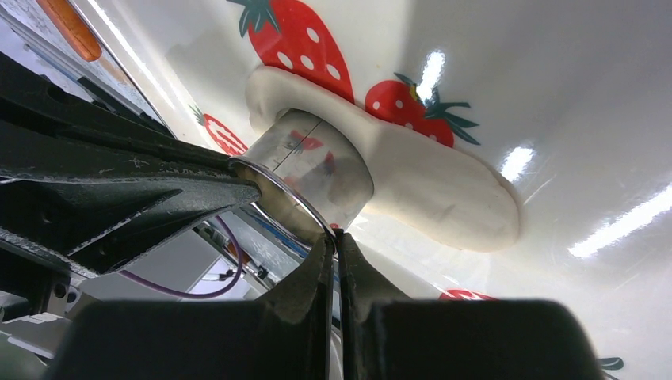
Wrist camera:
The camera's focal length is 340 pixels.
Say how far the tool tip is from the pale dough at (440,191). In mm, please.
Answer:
50 millimetres
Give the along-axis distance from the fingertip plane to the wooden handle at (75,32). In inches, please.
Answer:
6.5 inches
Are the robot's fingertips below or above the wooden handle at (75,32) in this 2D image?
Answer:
below
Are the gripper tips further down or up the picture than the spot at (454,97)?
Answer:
down
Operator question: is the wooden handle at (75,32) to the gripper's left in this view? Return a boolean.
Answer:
true
